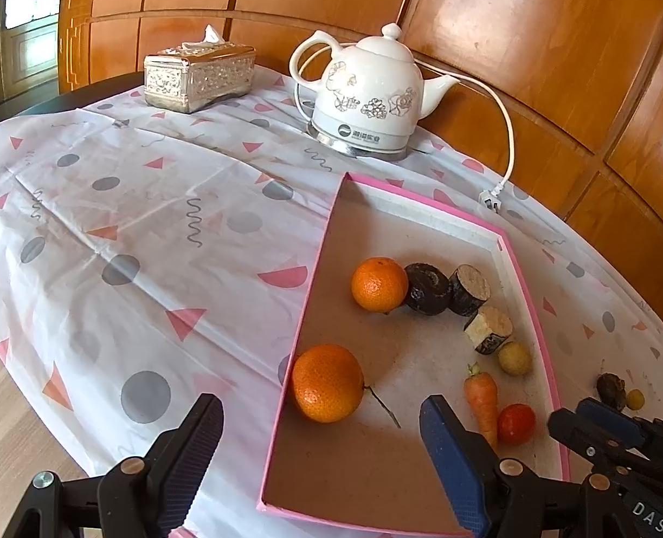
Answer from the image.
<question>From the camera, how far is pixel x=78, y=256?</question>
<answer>around 20.2 centimetres</answer>
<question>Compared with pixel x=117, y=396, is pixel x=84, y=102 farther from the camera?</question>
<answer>yes</answer>
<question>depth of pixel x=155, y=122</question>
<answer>around 40.0 centimetres</answer>
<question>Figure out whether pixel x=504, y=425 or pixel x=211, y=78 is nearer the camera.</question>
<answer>pixel x=504, y=425</answer>
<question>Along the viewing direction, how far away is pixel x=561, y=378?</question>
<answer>around 24.6 centimetres</answer>
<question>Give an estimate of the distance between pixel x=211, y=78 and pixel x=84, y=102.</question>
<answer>around 27.2 centimetres</answer>
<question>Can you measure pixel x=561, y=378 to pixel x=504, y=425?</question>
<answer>around 12.9 centimetres</answer>
